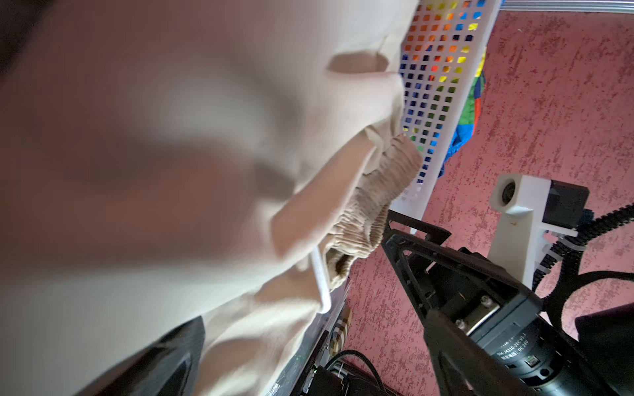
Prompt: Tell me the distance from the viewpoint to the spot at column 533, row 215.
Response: Approx. 159 millimeters.

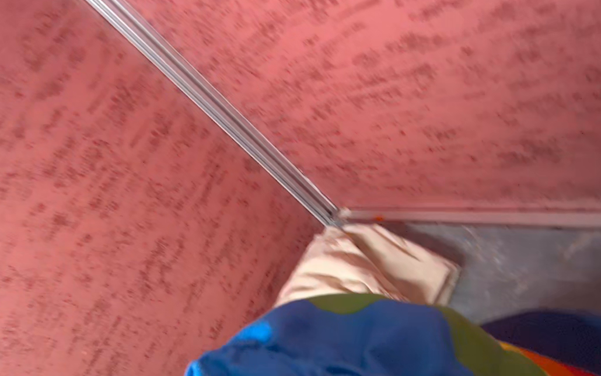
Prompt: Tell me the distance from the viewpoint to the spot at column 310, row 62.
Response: Approx. 578 millimeters.

